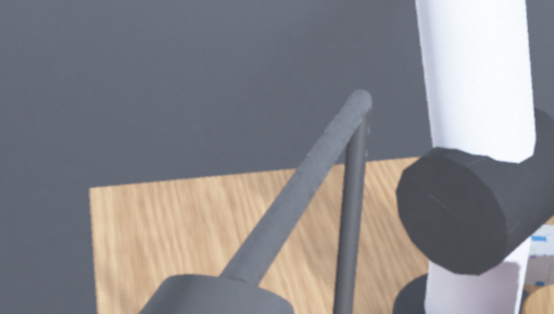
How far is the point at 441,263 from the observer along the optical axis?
79.4 cm

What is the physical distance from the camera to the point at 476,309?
32.29 inches

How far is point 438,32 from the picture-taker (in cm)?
72.7

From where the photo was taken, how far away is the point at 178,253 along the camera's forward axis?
988 mm

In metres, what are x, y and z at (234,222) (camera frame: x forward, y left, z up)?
(1.029, 0.041, -0.062)

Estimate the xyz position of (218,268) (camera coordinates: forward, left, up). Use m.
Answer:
(0.970, 0.052, -0.101)

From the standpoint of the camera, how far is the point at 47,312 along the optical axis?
2242 millimetres

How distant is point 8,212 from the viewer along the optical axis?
2.536 m

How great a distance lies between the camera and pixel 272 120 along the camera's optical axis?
114.18 inches

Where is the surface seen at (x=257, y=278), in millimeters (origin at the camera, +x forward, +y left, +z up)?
(336, 6, -38)

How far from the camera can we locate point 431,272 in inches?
33.00

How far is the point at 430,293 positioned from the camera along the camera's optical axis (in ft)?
2.780
